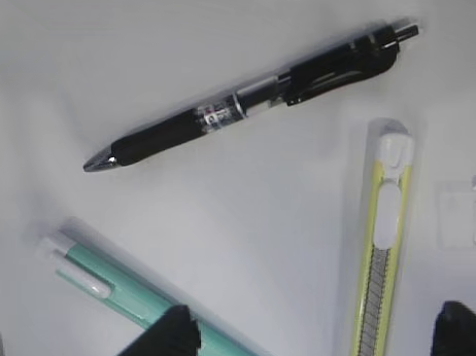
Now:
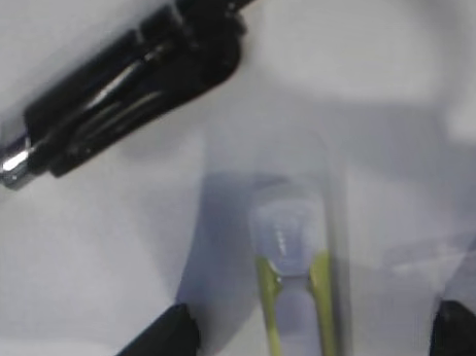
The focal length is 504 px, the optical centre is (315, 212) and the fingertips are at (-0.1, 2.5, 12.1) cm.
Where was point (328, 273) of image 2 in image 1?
[409, 178]
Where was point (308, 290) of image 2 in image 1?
[398, 187]
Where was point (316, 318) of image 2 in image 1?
[400, 205]
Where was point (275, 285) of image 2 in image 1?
[381, 180]
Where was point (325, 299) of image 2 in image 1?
[405, 193]
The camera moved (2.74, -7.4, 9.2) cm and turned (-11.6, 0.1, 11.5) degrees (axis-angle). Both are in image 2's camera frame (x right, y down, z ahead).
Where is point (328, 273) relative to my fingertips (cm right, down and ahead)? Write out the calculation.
Match in image 1: (409, 178)
Lens distortion: small
Without the rotation = (409, 178) rotated by (11.6, -0.1, -11.5) degrees = (392, 54)
Shift in y = 54 - 273 = -219 px
Pixels from centre = 54 - 212 = -158 px
Depth = (focal length × move down - pixels from centre × move ahead) / shift = (504 × (-7.4) - (-158) × 9.2) / (-219) = (-3729.6 - (-1453.6)) / (-219) = -2276 / (-219) = 10.4 cm
Right of the camera = (x - centre x) × depth / focal length = (328 - 315) × 10.4 / 504 = 0.3 cm
Down from the camera = (y - centre y) × depth / focal length = (273 - 212) × 10.4 / 504 = 1.3 cm
From the fingertips = (right, down, depth) - fingertips = (0.3, 1.3, 10.4) - (-0.1, 2.5, 12.1) = (0.4, -1.2, -1.7) cm
Between the fingers? no
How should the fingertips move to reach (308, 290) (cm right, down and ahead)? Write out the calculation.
Match in image 1: (398, 187)
Lens distortion: small
Without the rotation = (398, 187) rotated by (11.6, -0.1, -11.5) degrees = (383, 66)
Shift in y = 66 - 290 = -224 px
Pixels from centre = 66 - 212 = -146 px
Depth = (focal length × move down - pixels from centre × move ahead) / shift = (504 × (-7.4) - (-146) × 9.2) / (-224) = (-3729.6 - (-1343.2)) / (-224) = -2386.4 / (-224) = 10.7 cm
Right of the camera = (x - centre x) × depth / focal length = (308 - 315) × 10.7 / 504 = -0.1 cm
Down from the camera = (y - centre y) × depth / focal length = (290 - 212) × 10.7 / 504 = 1.7 cm
From the fingertips = (right, down, depth) - fingertips = (-0.1, 1.7, 10.7) - (-0.1, 2.5, 12.1) = (0.0, -0.8, -1.4) cm
Between the fingers? maybe
